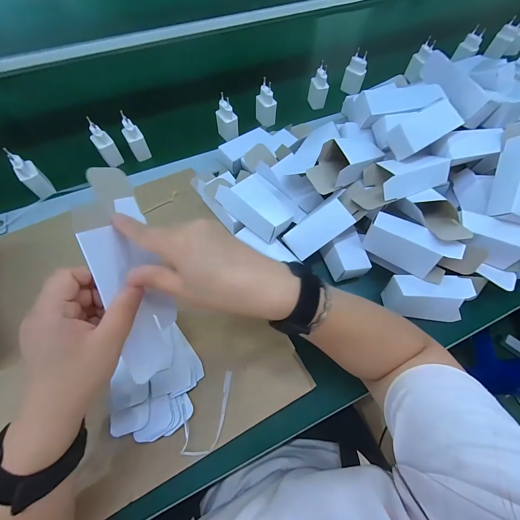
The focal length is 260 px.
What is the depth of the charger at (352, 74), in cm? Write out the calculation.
Opposite edges: (359, 48), (344, 92)
Physical size ≈ 10.1 cm
Apparent size = √((359 − 344)² + (92 − 48)²) = 46 px
Depth = focal length × physical size / apparent size = 260 × 10.1 / 46 = 57.1 cm
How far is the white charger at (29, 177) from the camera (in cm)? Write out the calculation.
Opposite edges: (3, 147), (50, 196)
Physical size ≈ 10.8 cm
Apparent size = √((50 − 3)² + (196 − 147)²) = 68 px
Depth = focal length × physical size / apparent size = 260 × 10.8 / 68 = 41.3 cm
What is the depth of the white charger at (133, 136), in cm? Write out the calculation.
Opposite edges: (120, 110), (146, 160)
Physical size ≈ 10.0 cm
Apparent size = √((146 − 120)² + (160 − 110)²) = 56 px
Depth = focal length × physical size / apparent size = 260 × 10.0 / 56 = 46.4 cm
